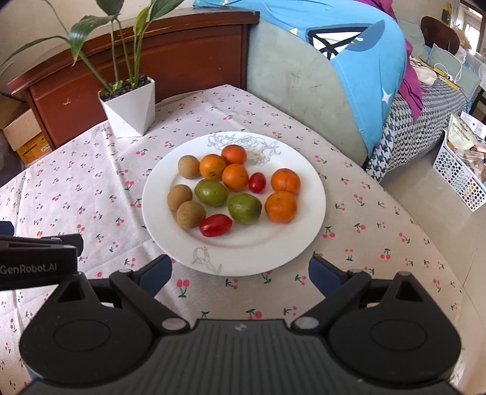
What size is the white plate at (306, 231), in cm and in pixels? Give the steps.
Actual size ≈ 20.2 cm
Edge pixels: (141, 204), (326, 204)
Size in the image = 326 − 141 = 185 px
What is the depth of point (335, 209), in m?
0.250
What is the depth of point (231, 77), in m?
0.457
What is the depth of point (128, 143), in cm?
33.2
